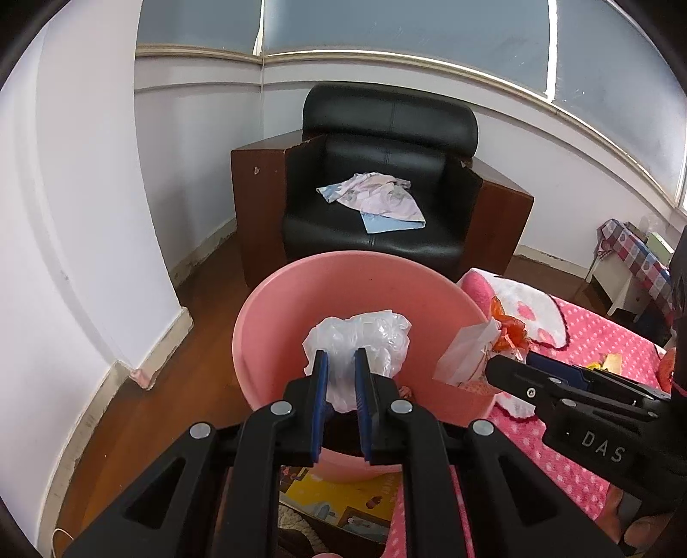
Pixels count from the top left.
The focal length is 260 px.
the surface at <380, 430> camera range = 7.0 centimetres
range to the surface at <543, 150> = 99.6 centimetres
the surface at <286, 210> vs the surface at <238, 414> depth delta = 15.0 centimetres
